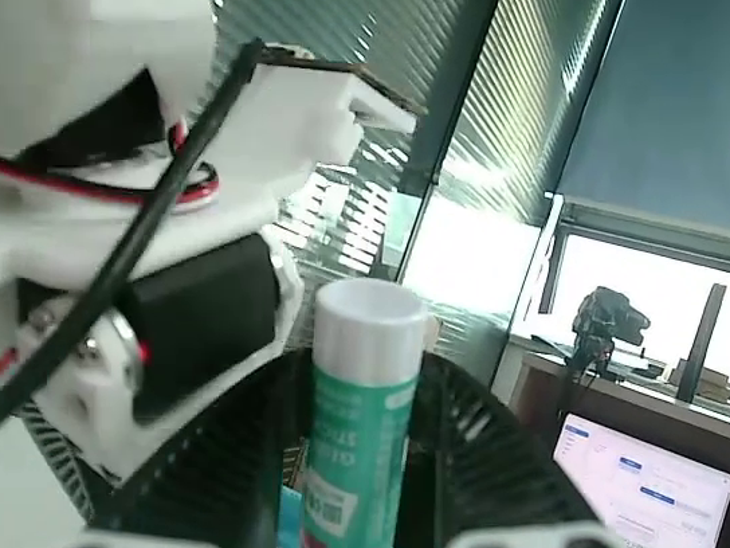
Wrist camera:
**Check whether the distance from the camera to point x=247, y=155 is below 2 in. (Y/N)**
N

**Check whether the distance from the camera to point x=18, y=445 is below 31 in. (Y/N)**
Y

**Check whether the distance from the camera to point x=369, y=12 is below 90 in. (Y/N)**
Y

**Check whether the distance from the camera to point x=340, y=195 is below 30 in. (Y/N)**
N

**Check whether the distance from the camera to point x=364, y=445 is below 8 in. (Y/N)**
Y

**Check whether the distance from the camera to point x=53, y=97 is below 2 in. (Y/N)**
N

